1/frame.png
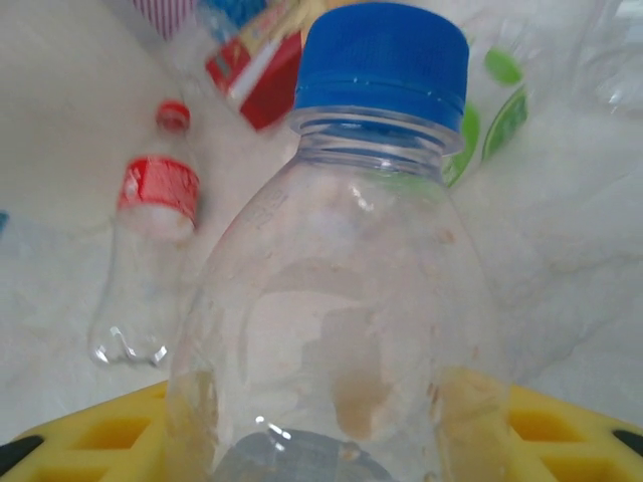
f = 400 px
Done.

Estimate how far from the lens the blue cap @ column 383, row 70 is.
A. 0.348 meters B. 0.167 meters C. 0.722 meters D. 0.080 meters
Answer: D
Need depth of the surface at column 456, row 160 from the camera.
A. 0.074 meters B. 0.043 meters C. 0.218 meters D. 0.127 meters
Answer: C
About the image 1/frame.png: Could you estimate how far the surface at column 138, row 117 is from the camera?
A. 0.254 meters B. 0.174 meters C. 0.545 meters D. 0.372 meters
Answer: D
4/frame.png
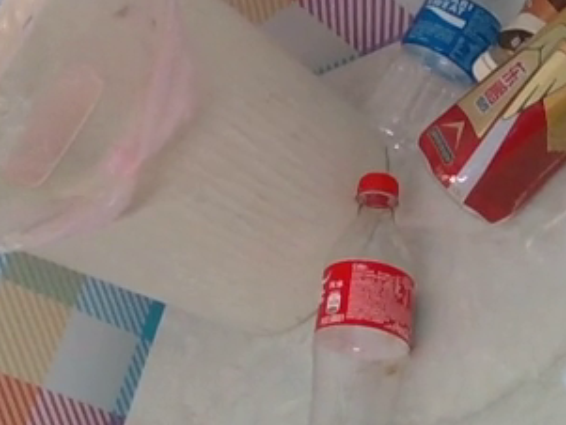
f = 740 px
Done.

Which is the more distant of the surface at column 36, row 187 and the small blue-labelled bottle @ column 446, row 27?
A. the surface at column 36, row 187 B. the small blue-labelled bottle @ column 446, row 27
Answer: B
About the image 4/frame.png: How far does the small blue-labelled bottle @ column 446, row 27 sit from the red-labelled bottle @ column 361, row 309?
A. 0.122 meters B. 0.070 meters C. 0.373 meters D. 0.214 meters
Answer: D
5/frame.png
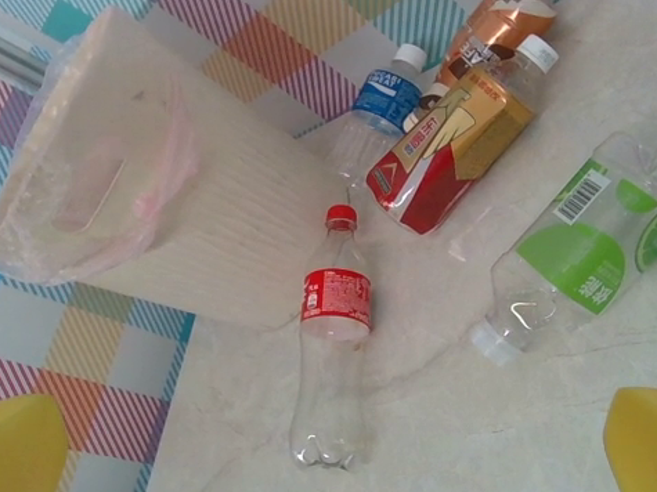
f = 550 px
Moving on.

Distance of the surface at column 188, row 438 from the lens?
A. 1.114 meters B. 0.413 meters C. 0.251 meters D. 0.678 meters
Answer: D
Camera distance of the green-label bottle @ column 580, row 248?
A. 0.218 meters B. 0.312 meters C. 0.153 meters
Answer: B
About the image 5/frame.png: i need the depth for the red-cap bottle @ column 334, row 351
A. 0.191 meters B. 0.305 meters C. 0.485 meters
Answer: C
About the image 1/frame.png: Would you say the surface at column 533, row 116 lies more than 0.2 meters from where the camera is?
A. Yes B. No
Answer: A
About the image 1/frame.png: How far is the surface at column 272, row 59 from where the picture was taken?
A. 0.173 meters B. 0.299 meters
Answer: B
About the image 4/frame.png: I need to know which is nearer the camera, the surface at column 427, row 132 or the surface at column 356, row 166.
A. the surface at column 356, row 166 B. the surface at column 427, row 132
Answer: B
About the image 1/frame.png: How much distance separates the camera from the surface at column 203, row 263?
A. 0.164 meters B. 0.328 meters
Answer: B
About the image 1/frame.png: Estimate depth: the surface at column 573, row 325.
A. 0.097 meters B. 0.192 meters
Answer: B
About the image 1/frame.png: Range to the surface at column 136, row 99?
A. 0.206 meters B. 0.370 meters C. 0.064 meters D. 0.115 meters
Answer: B
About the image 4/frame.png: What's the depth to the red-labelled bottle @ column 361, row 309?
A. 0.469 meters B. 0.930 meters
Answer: A
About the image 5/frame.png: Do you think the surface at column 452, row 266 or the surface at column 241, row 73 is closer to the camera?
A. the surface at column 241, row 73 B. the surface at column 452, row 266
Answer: B
